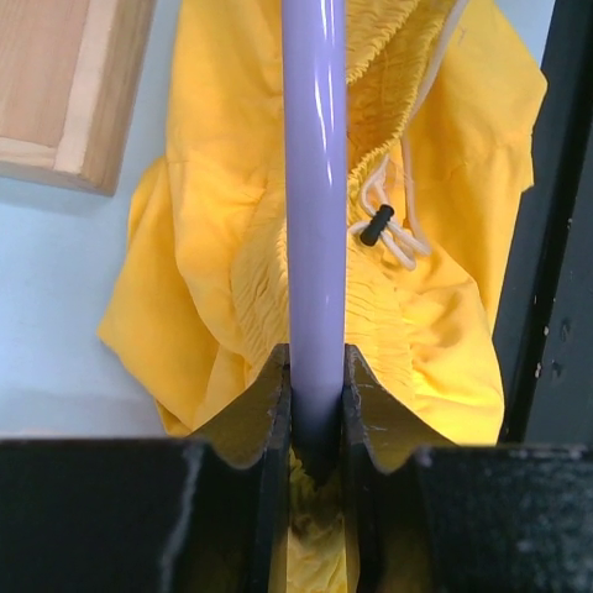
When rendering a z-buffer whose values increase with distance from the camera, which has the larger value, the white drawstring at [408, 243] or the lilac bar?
the white drawstring
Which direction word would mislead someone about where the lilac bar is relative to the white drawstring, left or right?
right
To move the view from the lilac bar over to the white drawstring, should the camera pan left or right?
right
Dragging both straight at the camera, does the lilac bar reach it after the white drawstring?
no
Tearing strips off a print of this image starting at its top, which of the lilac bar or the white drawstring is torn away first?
the lilac bar
